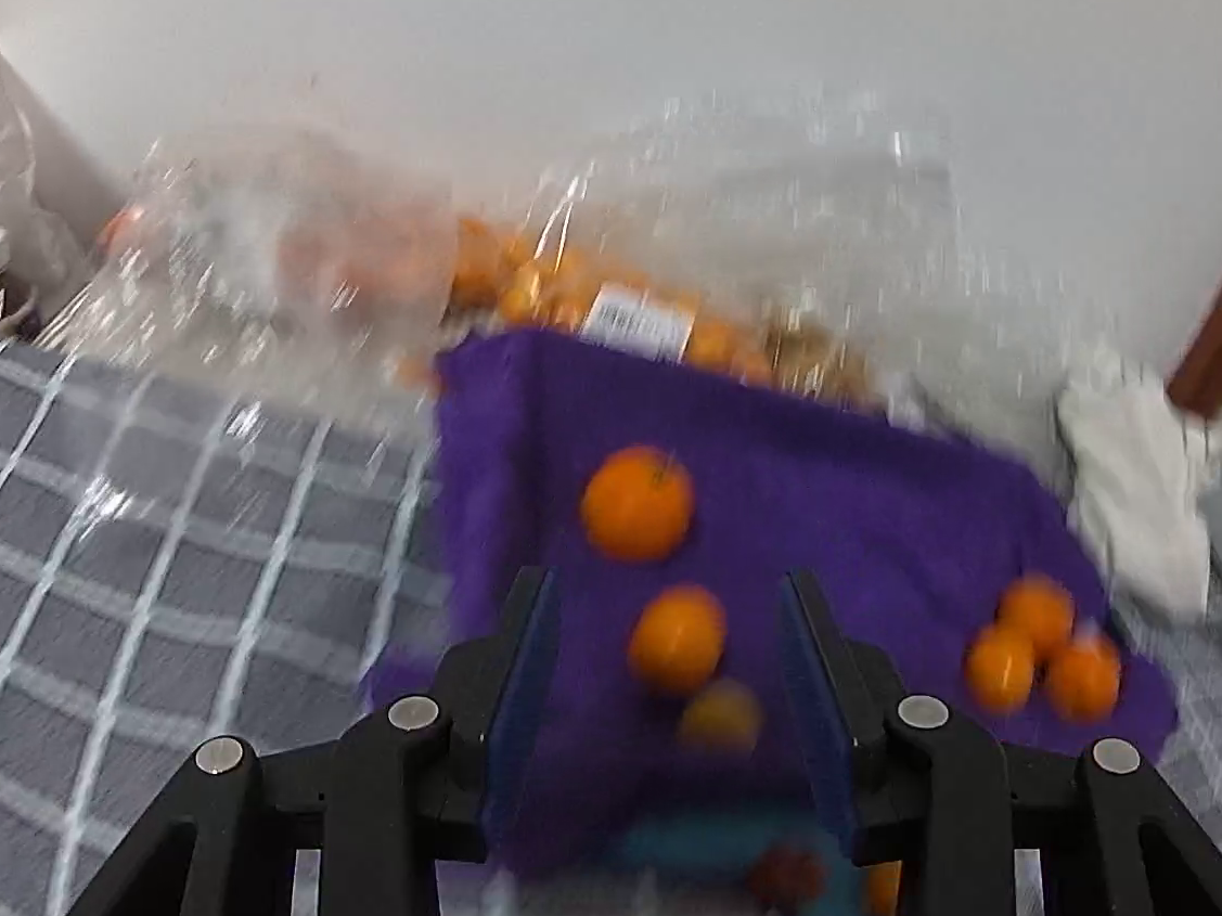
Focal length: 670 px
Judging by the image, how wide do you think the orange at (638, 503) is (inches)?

1.7 inches

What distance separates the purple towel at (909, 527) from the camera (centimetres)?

34.9 centimetres

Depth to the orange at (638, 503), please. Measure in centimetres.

24.6 centimetres

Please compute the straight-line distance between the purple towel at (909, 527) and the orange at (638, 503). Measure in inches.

7.0 inches

